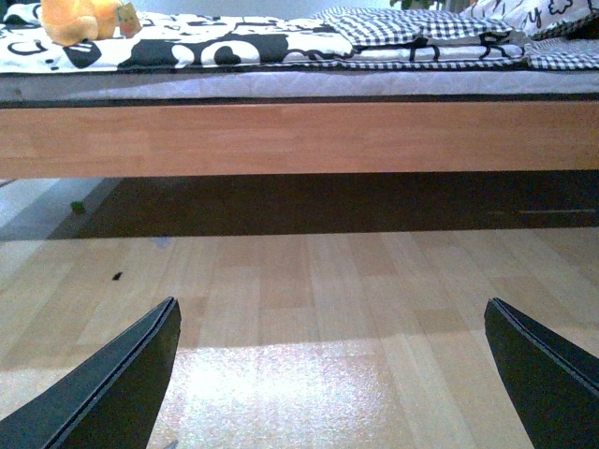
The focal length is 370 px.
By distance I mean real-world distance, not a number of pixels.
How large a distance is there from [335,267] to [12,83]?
853 mm

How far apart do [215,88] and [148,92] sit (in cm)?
14.9

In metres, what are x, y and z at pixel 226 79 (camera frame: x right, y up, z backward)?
(-0.159, 0.324, -0.812)

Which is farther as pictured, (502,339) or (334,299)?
(334,299)

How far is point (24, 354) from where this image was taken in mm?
740

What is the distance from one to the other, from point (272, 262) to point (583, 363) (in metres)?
0.96

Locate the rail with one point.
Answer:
[299,137]

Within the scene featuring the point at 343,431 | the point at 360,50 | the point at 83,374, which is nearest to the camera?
the point at 83,374

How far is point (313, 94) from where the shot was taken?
33.00 inches

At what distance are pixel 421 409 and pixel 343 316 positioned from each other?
0.865 ft

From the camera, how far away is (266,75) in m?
0.81

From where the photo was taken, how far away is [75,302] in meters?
0.88

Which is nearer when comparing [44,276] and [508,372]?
[508,372]

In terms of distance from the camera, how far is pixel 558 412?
7.7cm

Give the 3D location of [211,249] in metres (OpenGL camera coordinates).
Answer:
(-0.254, -0.061, -1.067)

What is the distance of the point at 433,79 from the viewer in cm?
83.6

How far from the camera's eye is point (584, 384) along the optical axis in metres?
0.07

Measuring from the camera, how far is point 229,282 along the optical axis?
0.95 metres
